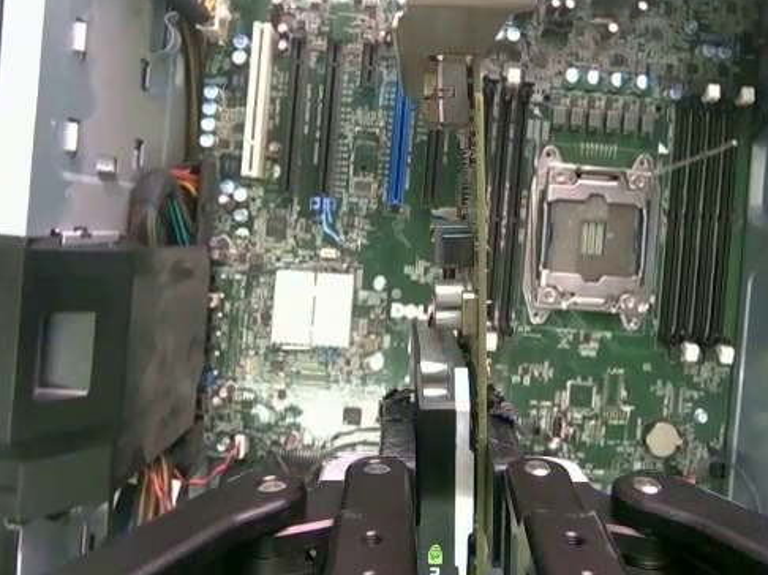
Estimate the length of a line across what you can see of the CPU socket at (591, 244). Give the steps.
True span: about 8.2 cm
Endpoints: (587, 310), (596, 168)
Span in the image = sqrt((596 - 587)^2 + (310 - 168)^2) = 142 px
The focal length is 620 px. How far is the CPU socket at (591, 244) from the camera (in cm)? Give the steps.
Distance from the camera = focal length * true span / span in the image = 620 * 8.2 / 142 = 35.8 cm
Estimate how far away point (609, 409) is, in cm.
36.5
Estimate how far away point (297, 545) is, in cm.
9.3
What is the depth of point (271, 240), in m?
0.36
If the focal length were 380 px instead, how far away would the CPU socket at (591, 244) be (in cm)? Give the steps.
Distance from the camera = focal length * true span / span in the image = 380 * 8.2 / 142 = 21.9 cm
